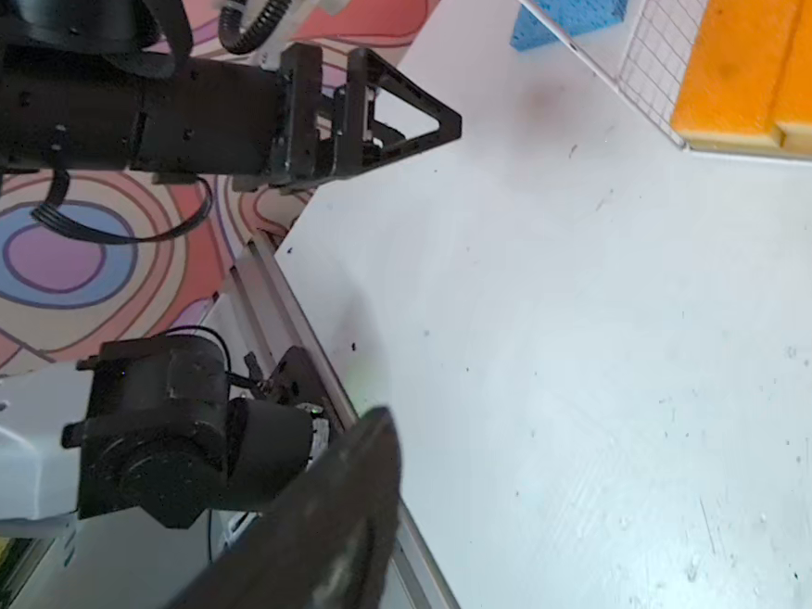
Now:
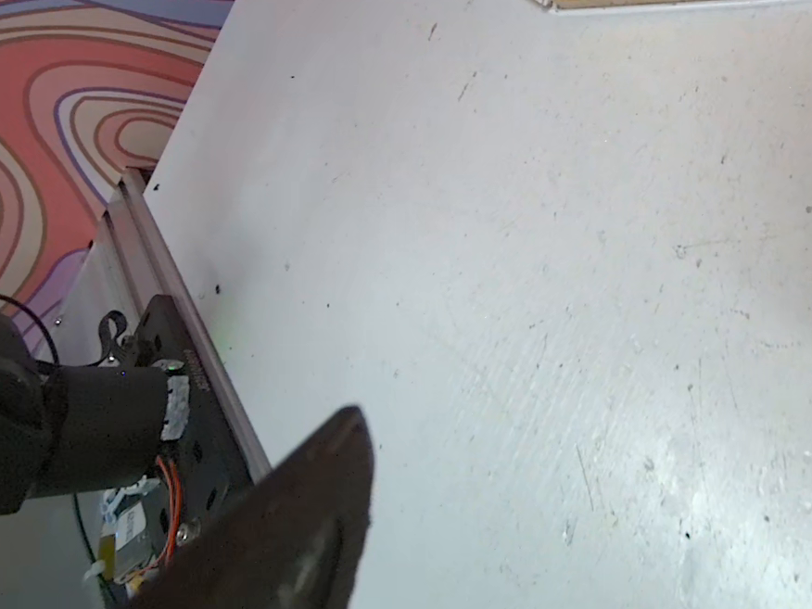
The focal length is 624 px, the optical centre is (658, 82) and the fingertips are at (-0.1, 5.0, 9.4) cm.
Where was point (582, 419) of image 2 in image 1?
[705, 480]
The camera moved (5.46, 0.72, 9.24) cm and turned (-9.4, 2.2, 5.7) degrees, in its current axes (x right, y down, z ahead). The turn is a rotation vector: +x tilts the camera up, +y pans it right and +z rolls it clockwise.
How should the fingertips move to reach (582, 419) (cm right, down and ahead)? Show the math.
In image 1: (705, 480)
Lens distortion: small
Corrected for the turn = (705, 480) rotated by (9.4, -2.2, -5.7) degrees = (709, 343)
Shift in x = 709 − 582 = 127 px
Pixels from centre = 709 − 658 = 51 px
Depth = (focal length × move right − pixels from centre × move ahead) / shift = (624 × 5.46 − 51 × 9.24) / 127 = (3407.04 − 471.24) / 127 = 2935.8 / 127 = 23.1 cm
Right of the camera ≈ -2.8 cm
Down from the camera ≈ 11.7 cm
From the fingertips = (right, down, depth) − fingertips = (-2.8, 11.7, 23.1) − (-0.1, 5.0, 9.4) = (-2.7, 6.7, 13.7) cm
Would the fingertips close on that exact spot? no
